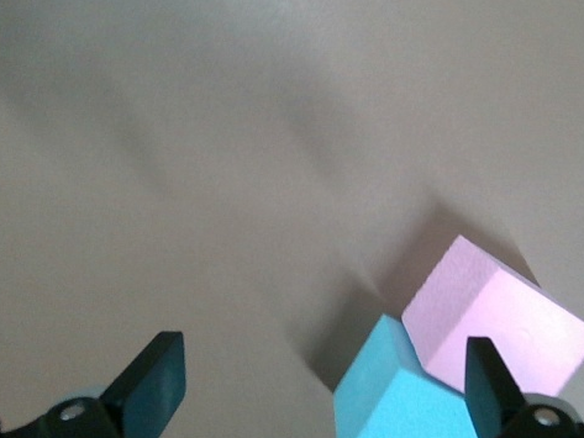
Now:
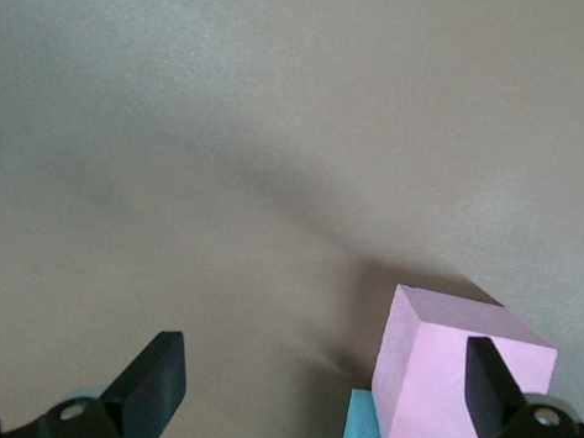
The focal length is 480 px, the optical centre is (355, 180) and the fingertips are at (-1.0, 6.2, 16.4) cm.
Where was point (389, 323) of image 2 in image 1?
[440, 266]
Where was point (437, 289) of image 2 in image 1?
[489, 251]
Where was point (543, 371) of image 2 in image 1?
[582, 349]
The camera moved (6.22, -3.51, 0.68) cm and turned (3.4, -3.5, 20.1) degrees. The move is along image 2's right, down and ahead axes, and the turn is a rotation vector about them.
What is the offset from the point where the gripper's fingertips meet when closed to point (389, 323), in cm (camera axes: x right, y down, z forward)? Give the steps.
Same point in image 1: (440, 266)
Lens distortion: small
With the camera's turn undone = (440, 266) rotated by (-3.4, 3.5, -20.1) degrees = (501, 256)
Parallax in x = 501 − 389 = 112 px
Pixels from centre = 501 − 355 = 146 px
Depth = (focal length × move right − pixels from centre × move ahead) ÷ parallax = (480 × 6.22 − 146 × 0.68) ÷ 112 = (2985.6 − 99.28) ÷ 112 = 2886.32 ÷ 112 = 25.8 cm
Right of the camera = (x − centre x) × depth ÷ focal length = (389 − 355) × 25.8 ÷ 480 = 1.8 cm
Down from the camera = (y − centre y) × depth ÷ focal length = (323 − 180) × 25.8 ÷ 480 = 7.7 cm
Offset = (right, down, depth) − fingertips = (1.8, 7.7, 25.8) − (-1.0, 6.2, 16.4) = (2.8, 1.5, 9.4) cm
Is that point where the fingertips would close? no
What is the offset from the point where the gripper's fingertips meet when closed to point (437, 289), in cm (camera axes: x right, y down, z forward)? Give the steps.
Same point in image 1: (489, 251)
Lens distortion: small
With the camera's turn undone = (489, 251) rotated by (-3.4, 3.5, -20.1) degrees = (544, 224)
Parallax in x = 544 − 437 = 107 px
Pixels from centre = 544 − 355 = 189 px
Depth = (focal length × move right − pixels from centre × move ahead) ÷ parallax = (480 × 6.22 − 189 × 0.68) ÷ 107 = (2985.6 − 128.52) ÷ 107 = 2857.08 ÷ 107 = 26.7 cm
Right of the camera = (x − centre x) × depth ÷ focal length = (437 − 355) × 26.7 ÷ 480 = 4.6 cm
Down from the camera = (y − centre y) × depth ÷ focal length = (289 − 180) × 26.7 ÷ 480 = 6.1 cm
Offset = (right, down, depth) − fingertips = (4.6, 6.1, 26.7) − (-1.0, 6.2, 16.4) = (5.6, -0.1, 10.3) cm
Is that point where the fingertips would close? no
